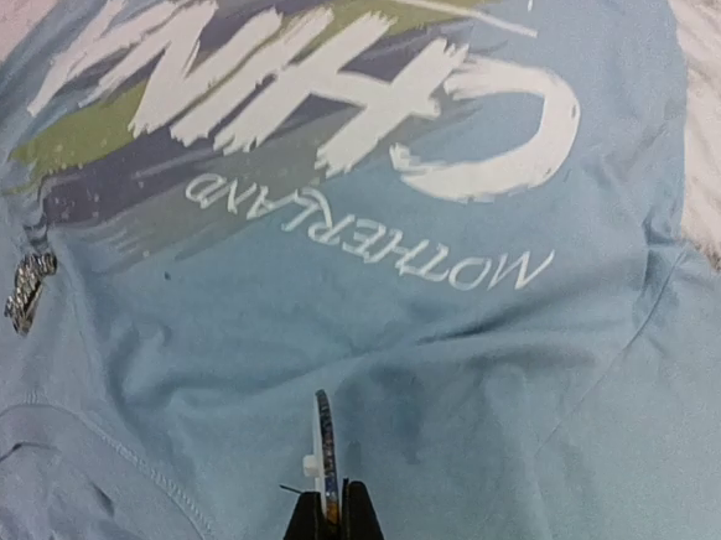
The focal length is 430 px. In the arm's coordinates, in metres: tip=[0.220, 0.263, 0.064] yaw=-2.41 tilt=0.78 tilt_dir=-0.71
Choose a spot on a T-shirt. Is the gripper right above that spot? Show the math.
T-shirt: at (400, 206)
Going straight down, the gripper lands at: (335, 484)
Error right in the image ≈ 0.028 m
Error up in the image ≈ 0.105 m
Image right, in the arm's axes = (cos(yaw), sin(yaw)) = (cos(-2.41), sin(-2.41)) = (-0.744, -0.668)
Image up, in the arm's axes = (-sin(yaw), cos(yaw)) = (0.668, -0.744)
Move = error right · image right + error up · image up = 0.028 · (-0.744, -0.668) + 0.105 · (0.668, -0.744) = (0.049, -0.097) m
Goal = tip + move = (0.220, 0.263) + (0.049, -0.097) = (0.269, 0.166) m
Distance to move = √(0.049² + (-0.097)²) = 0.109 m
Lined up (within 0.02 m)? 0.109 ≥ 0.02, so no
